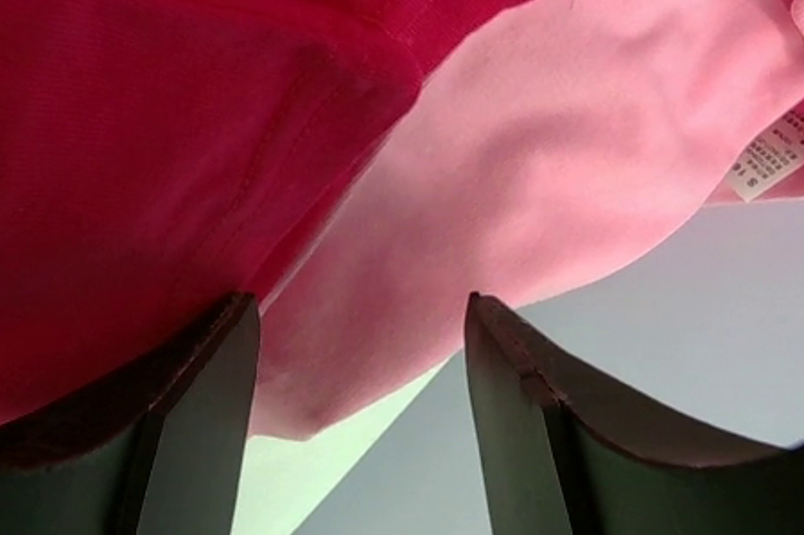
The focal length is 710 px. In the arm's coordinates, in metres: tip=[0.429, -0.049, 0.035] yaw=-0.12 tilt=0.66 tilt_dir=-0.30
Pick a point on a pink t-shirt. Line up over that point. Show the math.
Pink t-shirt: pixel (115, 24)
Going straight down, the gripper lands at: (312, 253)
Error right in the image ~ -0.021 m
Error up in the image ~ 0.072 m
Image right, in the arm's axes = (cos(yaw), sin(yaw)) = (cos(-0.12), sin(-0.12)) = (0.993, -0.120)
Image up, in the arm's axes = (-sin(yaw), cos(yaw)) = (0.120, 0.993)
Move = error right * image right + error up * image up = -0.021 * (0.993, -0.120) + 0.072 * (0.120, 0.993) = (-0.012, 0.074) m
Goal = tip + move = (0.429, -0.049) + (-0.012, 0.074) = (0.417, 0.025) m
Distance to move = sqrt((-0.012)**2 + 0.074**2) = 0.075 m
Lined up before moving (within 0.02 m)? 0.075 >= 0.02, so no
